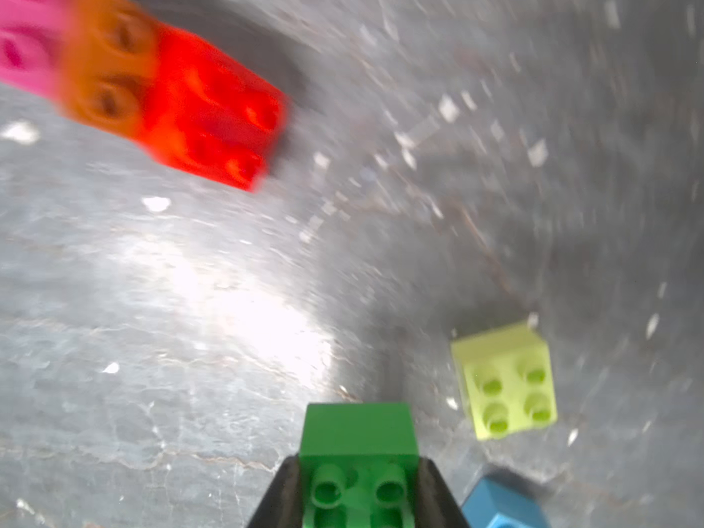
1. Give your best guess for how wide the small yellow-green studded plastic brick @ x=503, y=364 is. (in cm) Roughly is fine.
3 cm.
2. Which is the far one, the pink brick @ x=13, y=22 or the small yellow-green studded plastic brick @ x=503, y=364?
The small yellow-green studded plastic brick.
